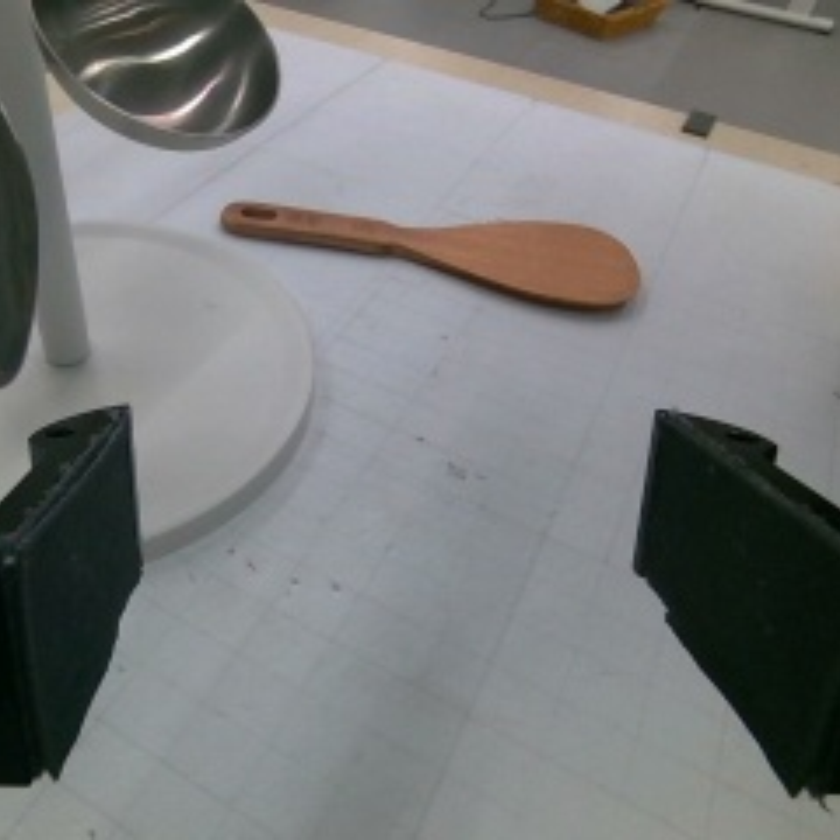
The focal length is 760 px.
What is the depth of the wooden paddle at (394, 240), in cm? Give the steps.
True size: about 22.0 cm
Endpoints: (222, 216), (637, 275)
Size in the image = sqrt((637 - 222)^2 + (275 - 216)^2) = 419 px
Depth = focal length * true size / size in the image = 760 * 22.0 / 419 = 39.9 cm
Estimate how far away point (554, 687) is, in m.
0.24
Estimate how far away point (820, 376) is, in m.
0.36
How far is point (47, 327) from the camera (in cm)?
30.2
